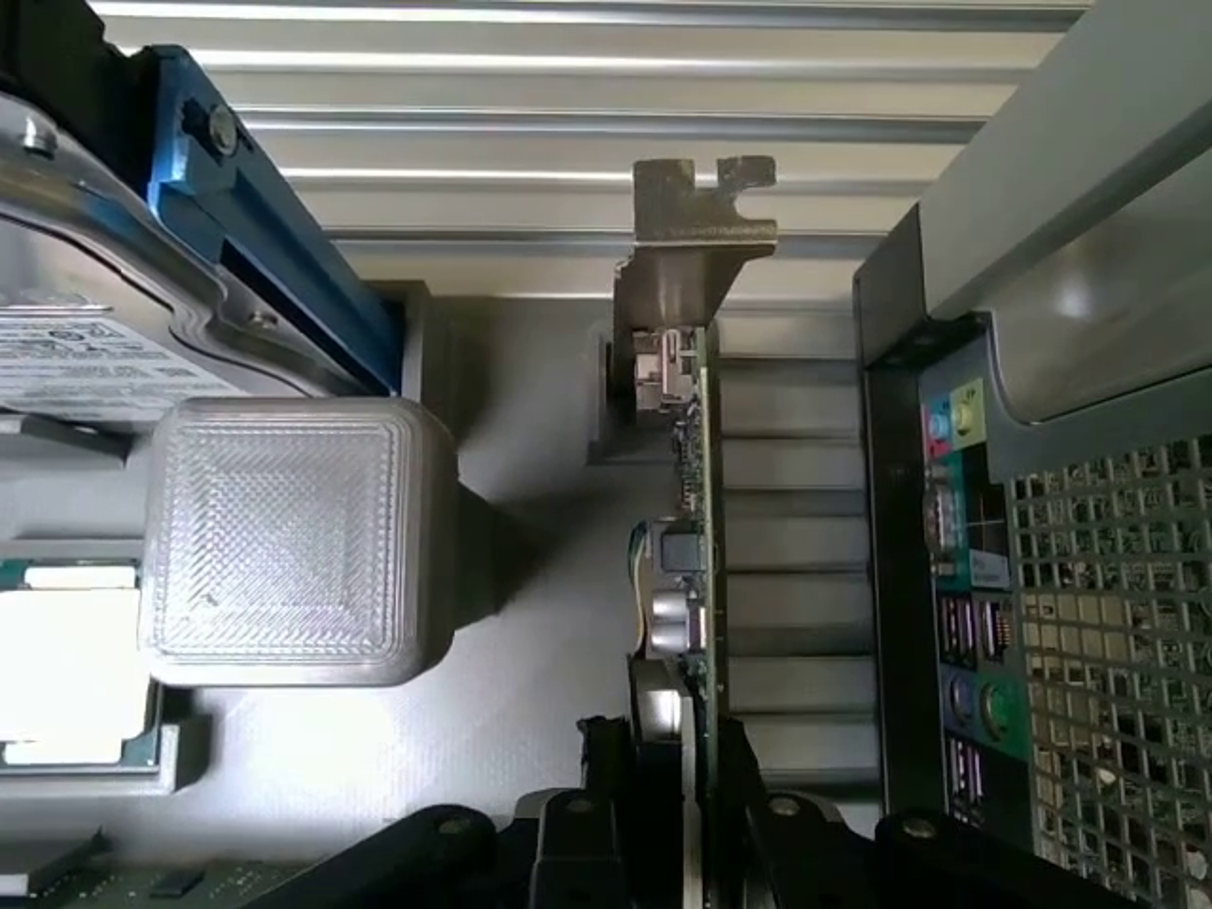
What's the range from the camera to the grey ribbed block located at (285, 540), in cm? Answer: 7.1
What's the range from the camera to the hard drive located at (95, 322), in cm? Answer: 11.8
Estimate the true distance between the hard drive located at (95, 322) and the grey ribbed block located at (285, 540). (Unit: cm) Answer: 7.5
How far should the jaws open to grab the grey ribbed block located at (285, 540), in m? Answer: 0.030
